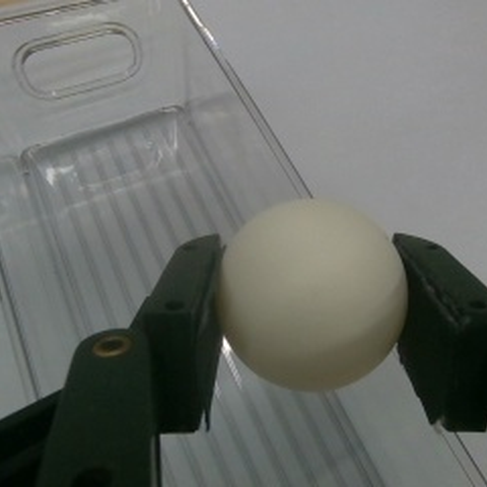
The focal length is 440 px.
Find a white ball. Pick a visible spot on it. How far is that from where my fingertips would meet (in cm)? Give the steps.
Where the fingertips would meet: at (301, 273), depth ≈ 11.4 cm
White ball: at (313, 281), depth ≈ 7.1 cm
Forward = object depth - fingertip depth = 7.1 - 11.4 = -4.3 cm
Right of the fingertips ≈ -0.2 cm
Down from the fingertips ≈ -0.1 cm
Distance = sqrt(forward^2 + right^2 + down^2) = sqrt((-4.3)^2 + (-0.2)^2 + (-0.1)^2) = 4.3 cm
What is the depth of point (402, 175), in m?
0.248
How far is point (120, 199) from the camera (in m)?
0.226
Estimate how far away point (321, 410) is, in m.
0.191
